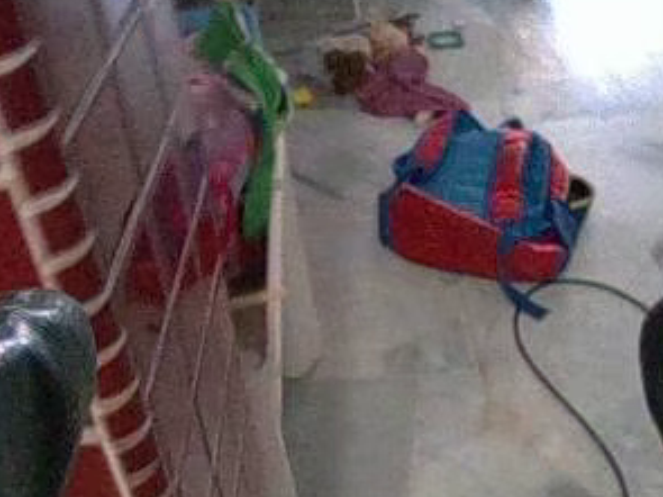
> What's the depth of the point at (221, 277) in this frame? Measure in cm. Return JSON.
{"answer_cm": 46}
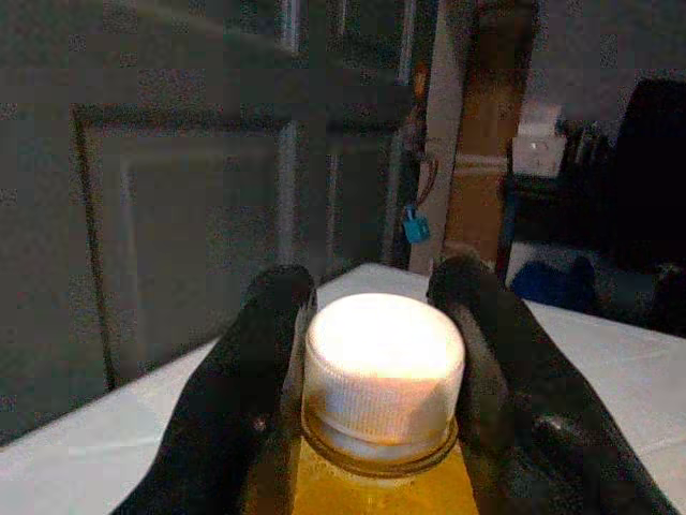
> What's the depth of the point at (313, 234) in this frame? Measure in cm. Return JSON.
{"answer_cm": 62}
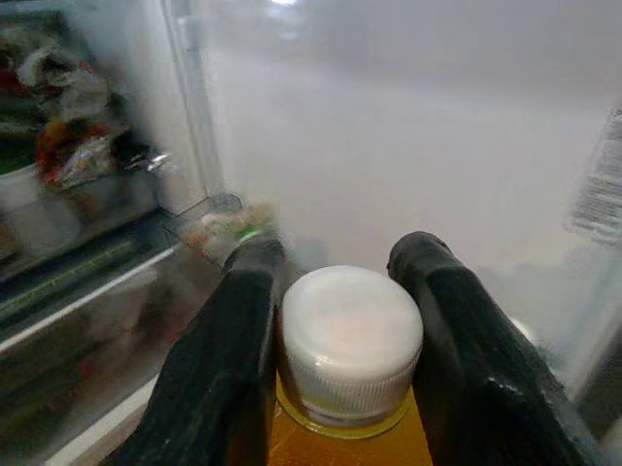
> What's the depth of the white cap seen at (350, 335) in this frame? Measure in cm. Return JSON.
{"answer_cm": 7}
